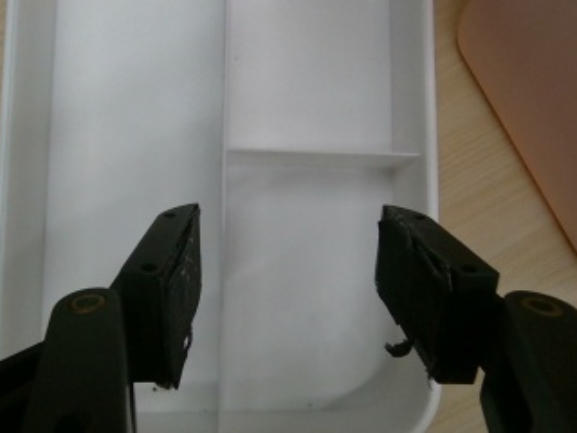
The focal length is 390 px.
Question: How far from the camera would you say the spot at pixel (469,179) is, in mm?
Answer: Roughly 183 millimeters.

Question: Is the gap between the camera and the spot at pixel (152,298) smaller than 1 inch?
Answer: nope

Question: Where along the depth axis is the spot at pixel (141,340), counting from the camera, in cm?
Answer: 7.3 centimeters.

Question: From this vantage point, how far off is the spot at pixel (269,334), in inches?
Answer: Roughly 6.5 inches from the viewpoint.

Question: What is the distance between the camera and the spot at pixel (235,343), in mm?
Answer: 163 millimeters, roughly.

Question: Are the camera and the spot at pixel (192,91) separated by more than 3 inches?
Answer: yep

